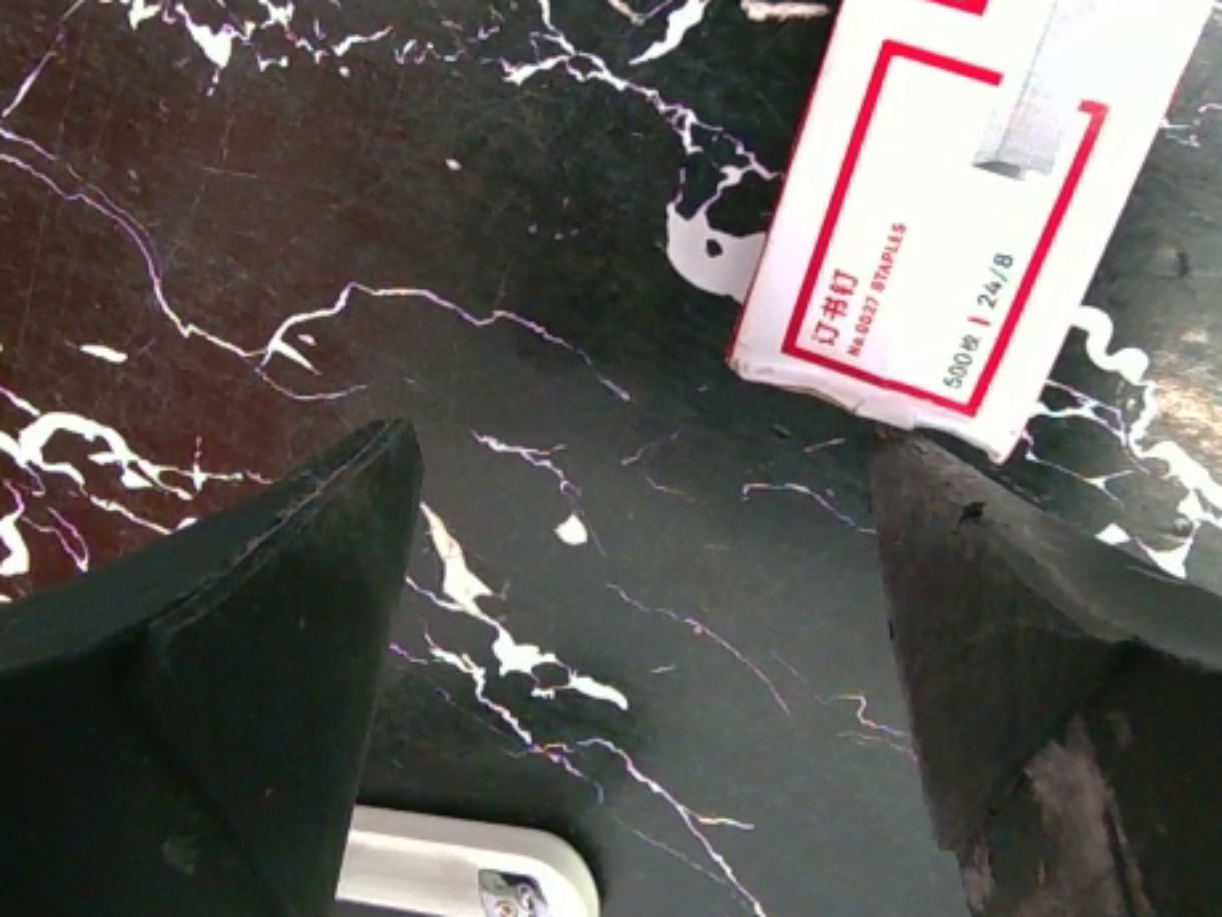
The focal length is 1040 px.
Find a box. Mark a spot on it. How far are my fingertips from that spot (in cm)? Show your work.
Where the fingertips would meet: pixel (638, 444), depth: about 14.9 cm
Box: pixel (1016, 27), depth: about 11.7 cm
Ahead = object depth - fingertip depth = 11.7 - 14.9 = -3.2 cm
Right of the fingertips: about 4.3 cm
Down from the fingertips: about -5.1 cm
Straight-line distance = sqrt(ahead^2 + right^2 + down^2) = sqrt((-3.2)^2 + 4.3^2 + (-5.1)^2) = 7.4 cm
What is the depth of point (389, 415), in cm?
17.8
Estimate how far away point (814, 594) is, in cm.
16.5
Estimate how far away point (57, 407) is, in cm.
20.2
